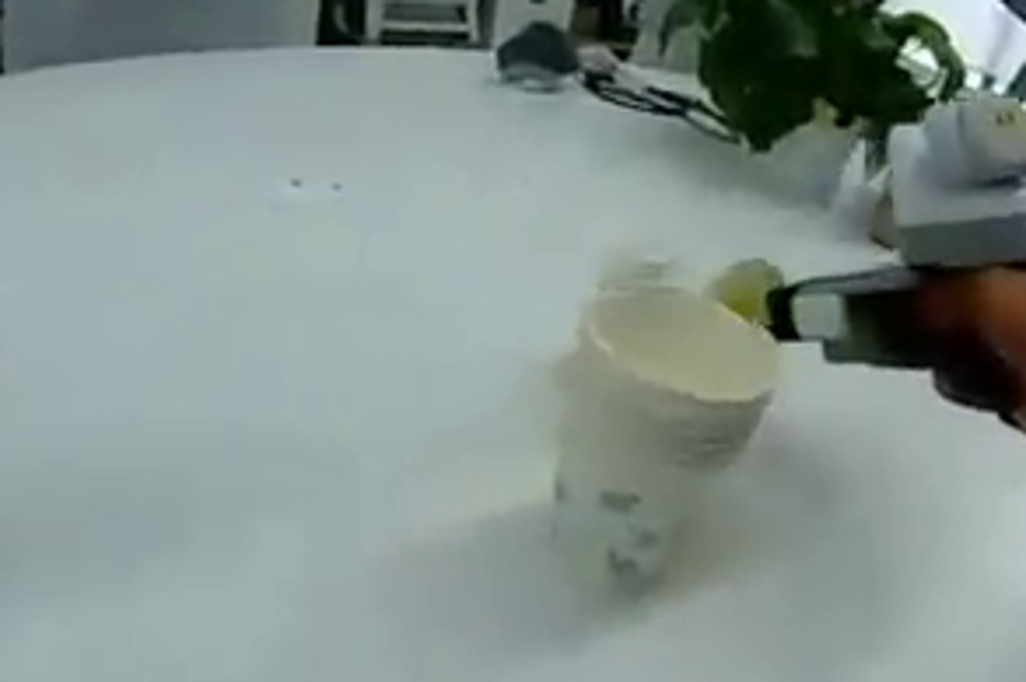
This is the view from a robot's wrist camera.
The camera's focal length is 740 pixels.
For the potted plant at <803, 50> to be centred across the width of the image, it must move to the left.
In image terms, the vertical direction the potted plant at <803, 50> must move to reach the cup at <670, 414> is down.
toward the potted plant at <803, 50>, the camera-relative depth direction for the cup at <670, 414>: farther
